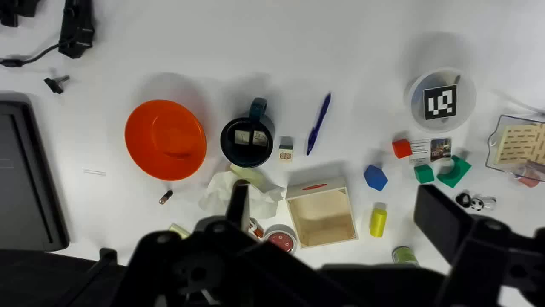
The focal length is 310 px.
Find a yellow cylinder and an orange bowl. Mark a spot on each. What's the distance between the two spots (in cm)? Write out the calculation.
Yellow cylinder: pixel (379, 215), depth: about 70.5 cm
Orange bowl: pixel (165, 137), depth: about 71.3 cm
Difference in the image plane: about 51.7 cm
Depth difference = 71.3 - 70.5 = 0.8 cm
Total distance = sqrt(difference in the image plane^2 + depth difference^2) = sqrt(51.7^2 + 0.8^2) = 51.7 cm
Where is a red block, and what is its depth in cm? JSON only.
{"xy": [402, 145], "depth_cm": 64.1}
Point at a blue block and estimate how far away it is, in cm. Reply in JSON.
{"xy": [375, 177], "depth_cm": 64.3}
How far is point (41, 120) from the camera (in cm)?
74.6
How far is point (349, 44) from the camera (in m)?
0.610
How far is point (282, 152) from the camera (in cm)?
67.9
